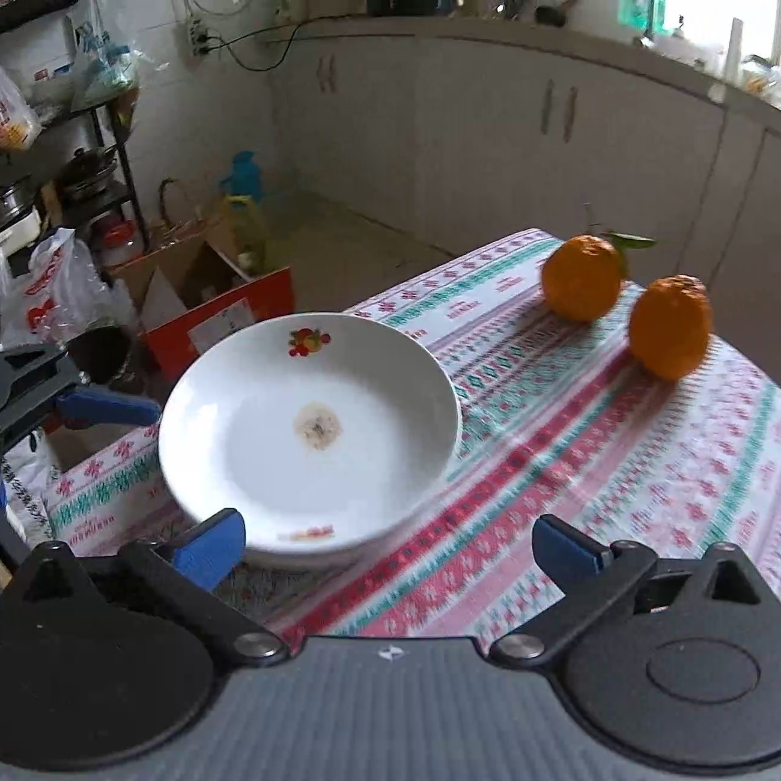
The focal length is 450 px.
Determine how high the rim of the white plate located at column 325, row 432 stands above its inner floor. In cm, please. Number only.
4.0
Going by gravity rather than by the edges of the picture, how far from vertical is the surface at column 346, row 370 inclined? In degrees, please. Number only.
49
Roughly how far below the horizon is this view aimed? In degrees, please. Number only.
47
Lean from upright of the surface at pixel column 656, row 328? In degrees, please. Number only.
10
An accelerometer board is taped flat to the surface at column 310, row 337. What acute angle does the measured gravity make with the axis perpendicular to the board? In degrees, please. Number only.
54
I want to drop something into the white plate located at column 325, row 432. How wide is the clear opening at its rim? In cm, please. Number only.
17.1
